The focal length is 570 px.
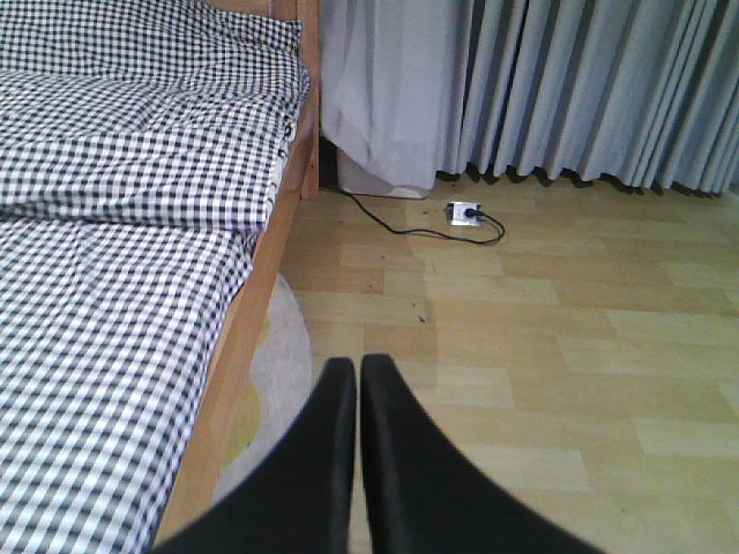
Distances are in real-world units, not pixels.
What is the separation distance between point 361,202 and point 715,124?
127.5cm

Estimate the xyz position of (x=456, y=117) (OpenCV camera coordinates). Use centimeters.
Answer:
(35.7, -48.6, 205.3)

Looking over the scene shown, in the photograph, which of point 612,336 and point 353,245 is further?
point 353,245

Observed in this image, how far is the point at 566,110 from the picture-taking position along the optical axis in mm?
2050

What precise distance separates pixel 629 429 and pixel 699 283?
738 mm

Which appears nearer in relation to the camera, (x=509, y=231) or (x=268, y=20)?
(x=268, y=20)

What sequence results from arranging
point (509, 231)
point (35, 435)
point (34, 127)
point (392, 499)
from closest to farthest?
point (392, 499)
point (35, 435)
point (34, 127)
point (509, 231)

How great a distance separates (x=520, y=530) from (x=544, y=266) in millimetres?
1815

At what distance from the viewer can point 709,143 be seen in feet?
6.791

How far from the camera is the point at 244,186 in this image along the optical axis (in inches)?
38.56

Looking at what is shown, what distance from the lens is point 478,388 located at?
4.322 feet

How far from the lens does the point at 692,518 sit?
3.524ft

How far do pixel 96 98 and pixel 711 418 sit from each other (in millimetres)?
1505

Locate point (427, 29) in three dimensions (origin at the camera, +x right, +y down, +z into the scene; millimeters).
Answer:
(222, -700, 1800)

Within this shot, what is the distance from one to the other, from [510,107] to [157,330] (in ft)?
5.360

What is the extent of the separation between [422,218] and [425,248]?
0.185m

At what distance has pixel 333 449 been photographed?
8.0 cm

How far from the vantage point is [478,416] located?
4.112ft

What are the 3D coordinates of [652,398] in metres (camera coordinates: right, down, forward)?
(0.679, 0.336, 1.324)

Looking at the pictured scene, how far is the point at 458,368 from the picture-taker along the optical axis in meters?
1.405

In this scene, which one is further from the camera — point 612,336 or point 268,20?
point 268,20

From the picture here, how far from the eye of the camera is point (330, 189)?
2127 mm

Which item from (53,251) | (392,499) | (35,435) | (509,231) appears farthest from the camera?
(509,231)
